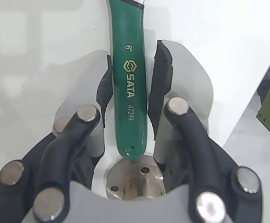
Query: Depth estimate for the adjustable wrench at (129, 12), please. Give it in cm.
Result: ~10.1 centimetres
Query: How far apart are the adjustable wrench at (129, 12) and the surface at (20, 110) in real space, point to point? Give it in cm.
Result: ~9.7 centimetres
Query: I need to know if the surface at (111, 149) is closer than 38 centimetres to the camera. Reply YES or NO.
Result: YES
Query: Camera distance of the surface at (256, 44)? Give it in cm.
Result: ~11.6 centimetres
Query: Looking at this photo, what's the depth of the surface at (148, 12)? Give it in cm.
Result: ~10.7 centimetres
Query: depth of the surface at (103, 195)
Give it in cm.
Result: ~18.5 centimetres
